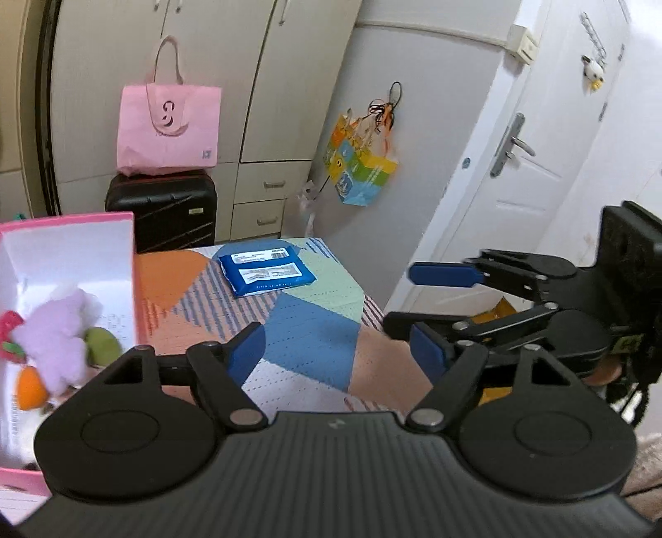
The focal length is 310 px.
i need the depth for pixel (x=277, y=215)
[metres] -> 1.411 metres
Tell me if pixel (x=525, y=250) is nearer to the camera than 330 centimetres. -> Yes
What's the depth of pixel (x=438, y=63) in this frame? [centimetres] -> 75.0 centimetres
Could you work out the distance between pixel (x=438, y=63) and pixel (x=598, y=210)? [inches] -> 42.4 inches
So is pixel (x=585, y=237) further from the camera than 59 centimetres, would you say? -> Yes
